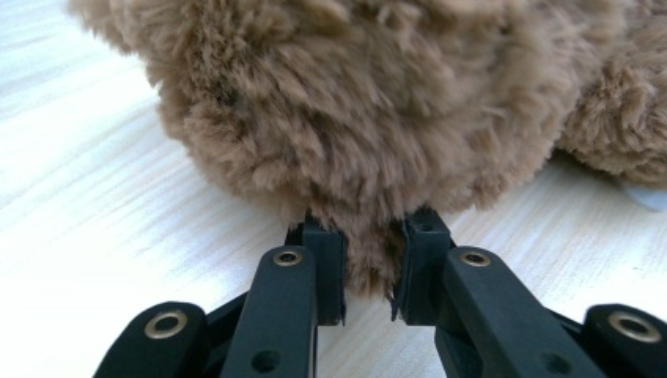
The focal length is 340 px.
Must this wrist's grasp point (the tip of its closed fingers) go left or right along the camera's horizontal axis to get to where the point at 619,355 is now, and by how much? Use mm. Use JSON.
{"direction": "right", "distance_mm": 34}

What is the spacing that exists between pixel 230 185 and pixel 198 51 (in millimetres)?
32

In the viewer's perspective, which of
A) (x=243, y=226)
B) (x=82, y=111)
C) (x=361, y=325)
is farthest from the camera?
(x=82, y=111)

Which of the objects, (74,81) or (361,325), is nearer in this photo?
(361,325)

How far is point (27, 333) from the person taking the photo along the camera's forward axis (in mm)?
114

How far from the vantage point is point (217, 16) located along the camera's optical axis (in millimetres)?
70

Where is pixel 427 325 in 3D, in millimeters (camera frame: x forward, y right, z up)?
(83, 23, -33)

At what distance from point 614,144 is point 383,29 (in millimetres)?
122

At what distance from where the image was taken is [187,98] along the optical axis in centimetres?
8.3

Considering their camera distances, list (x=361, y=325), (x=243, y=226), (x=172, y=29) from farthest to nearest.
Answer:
(x=243, y=226) > (x=361, y=325) > (x=172, y=29)

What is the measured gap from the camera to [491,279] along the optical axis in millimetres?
66

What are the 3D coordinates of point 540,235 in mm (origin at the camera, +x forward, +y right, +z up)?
(141, 86, -19)

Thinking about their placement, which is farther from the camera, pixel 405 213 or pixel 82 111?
pixel 82 111

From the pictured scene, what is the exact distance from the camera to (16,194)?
0.483ft

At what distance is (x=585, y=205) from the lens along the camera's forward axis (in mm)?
150

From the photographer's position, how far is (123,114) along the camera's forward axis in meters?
0.18

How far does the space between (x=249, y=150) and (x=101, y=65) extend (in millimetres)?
187

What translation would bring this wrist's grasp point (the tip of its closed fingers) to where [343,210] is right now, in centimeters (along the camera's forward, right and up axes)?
(-3.1, -0.7, 0.2)

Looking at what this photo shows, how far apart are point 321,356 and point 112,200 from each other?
0.11 metres

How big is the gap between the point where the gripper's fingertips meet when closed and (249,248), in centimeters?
5.1

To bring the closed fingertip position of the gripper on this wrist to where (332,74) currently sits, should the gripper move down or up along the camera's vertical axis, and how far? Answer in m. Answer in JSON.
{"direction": "up", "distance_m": 0.031}

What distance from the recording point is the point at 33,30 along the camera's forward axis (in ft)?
0.75

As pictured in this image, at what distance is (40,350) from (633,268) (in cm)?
21.5

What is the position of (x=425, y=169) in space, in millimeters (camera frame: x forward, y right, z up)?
(78, 21, 5)

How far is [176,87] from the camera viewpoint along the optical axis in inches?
3.24

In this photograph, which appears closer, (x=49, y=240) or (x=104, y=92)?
(x=49, y=240)

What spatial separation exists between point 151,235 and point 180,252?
15 mm
